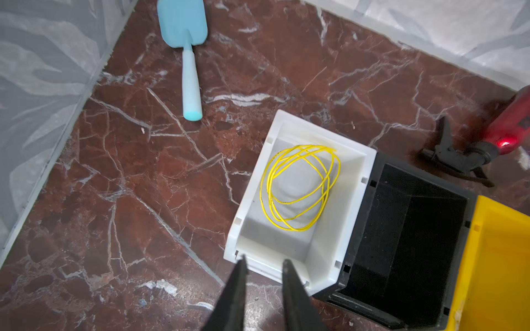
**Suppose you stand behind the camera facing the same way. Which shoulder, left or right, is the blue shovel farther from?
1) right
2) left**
1)

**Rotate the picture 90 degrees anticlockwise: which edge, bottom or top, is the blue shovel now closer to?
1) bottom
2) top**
1)

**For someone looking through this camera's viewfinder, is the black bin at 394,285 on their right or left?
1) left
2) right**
2)

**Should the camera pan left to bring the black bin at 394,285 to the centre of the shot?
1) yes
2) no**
2)

